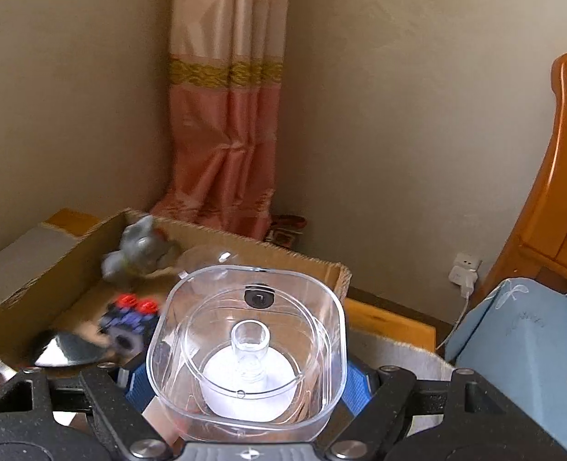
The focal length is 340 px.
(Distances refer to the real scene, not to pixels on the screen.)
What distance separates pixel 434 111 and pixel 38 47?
2.896 ft

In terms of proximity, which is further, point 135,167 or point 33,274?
point 135,167

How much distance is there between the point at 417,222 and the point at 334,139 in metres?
0.342

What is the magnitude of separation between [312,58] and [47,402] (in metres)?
0.957

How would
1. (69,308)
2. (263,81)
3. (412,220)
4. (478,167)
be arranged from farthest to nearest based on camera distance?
(412,220), (478,167), (263,81), (69,308)

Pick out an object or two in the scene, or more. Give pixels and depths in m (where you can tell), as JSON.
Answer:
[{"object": "clear square plastic container", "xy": [247, 350]}, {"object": "box", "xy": [32, 295], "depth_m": 0.231}, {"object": "plug", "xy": [465, 272], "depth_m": 0.949}]

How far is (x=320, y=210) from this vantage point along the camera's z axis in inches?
41.67

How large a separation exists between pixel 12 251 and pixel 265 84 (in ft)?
1.914

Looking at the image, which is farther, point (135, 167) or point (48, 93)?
point (135, 167)

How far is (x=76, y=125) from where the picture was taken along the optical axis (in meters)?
0.495

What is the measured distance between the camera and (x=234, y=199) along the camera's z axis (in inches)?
30.31

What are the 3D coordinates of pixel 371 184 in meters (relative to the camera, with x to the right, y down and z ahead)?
(0.256, -0.136, 0.968)

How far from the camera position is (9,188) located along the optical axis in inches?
15.51

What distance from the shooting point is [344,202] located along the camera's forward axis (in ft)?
3.350

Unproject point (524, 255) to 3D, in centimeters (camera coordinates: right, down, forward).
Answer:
(60.8, 4.1, 69.9)

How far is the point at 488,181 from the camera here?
83.5 cm

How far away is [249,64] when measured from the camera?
1.999ft

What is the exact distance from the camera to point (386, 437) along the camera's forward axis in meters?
0.058
